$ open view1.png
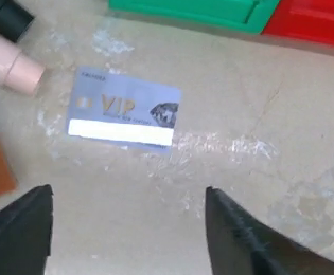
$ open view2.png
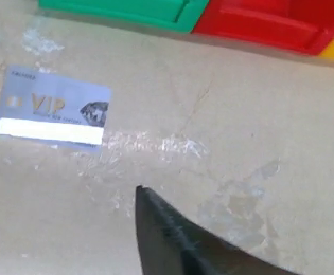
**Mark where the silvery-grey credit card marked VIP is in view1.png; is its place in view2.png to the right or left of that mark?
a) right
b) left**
b)

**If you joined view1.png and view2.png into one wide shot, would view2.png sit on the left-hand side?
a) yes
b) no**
b)

